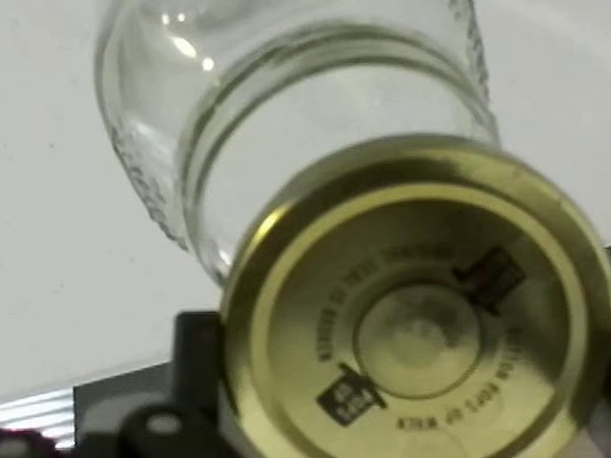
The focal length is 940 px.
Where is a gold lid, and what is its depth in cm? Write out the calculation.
Pixel: (419, 296)
Edge pixels: (228, 275), (603, 373)
Size in pixels = √((603 − 228)² + (373 − 275)²) = 388 px
Real size ≈ 6.3 cm
Depth = focal length × real size ÷ size in pixels = 940 × 6.3 ÷ 388 = 15.3 cm
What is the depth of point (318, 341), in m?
0.153
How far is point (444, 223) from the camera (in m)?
0.149
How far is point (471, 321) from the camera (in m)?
0.152
